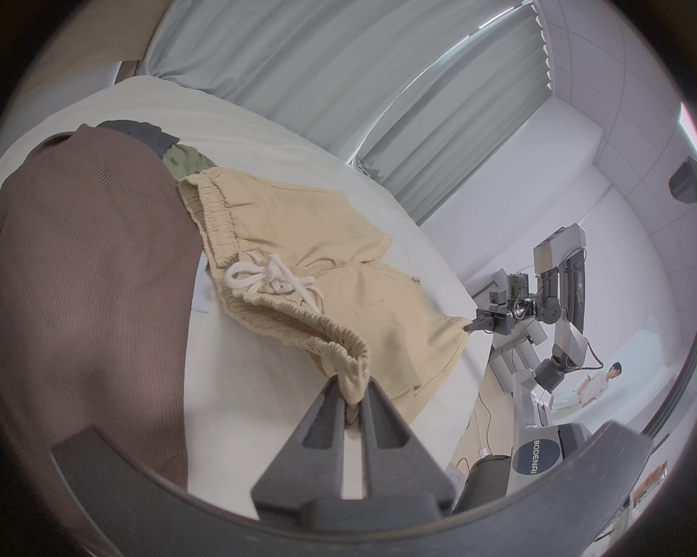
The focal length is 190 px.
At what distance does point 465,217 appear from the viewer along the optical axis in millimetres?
1940

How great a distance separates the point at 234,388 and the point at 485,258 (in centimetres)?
255.0

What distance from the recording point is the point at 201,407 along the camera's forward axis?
96mm

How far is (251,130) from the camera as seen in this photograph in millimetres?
504

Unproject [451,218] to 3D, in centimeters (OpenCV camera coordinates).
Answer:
(124.4, -73.2, 203.7)

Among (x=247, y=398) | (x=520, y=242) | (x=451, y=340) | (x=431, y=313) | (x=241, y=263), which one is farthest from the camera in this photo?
(x=520, y=242)

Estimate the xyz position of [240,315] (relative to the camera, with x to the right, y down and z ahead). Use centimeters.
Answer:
(-9.0, 3.0, 14.3)

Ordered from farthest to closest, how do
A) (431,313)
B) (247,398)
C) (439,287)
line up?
(439,287) → (431,313) → (247,398)

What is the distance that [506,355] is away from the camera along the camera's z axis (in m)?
1.83

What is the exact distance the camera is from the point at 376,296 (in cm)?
32.0

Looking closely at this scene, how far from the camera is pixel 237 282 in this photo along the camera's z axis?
15.0cm

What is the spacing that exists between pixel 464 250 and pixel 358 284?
2.19 m

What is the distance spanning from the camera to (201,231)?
0.541 ft

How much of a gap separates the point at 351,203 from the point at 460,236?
194.6 centimetres

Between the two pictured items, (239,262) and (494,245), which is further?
(494,245)

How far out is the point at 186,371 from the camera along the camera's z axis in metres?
0.10

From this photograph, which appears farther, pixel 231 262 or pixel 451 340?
pixel 451 340

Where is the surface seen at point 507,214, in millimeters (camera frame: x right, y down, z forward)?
(1787, -719, 1657)

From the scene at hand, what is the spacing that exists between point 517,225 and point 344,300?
2398 mm

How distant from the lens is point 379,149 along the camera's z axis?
1.27m

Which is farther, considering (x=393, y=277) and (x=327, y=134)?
(x=327, y=134)

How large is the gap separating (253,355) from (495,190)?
101.62 inches

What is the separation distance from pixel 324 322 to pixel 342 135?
1.41 metres
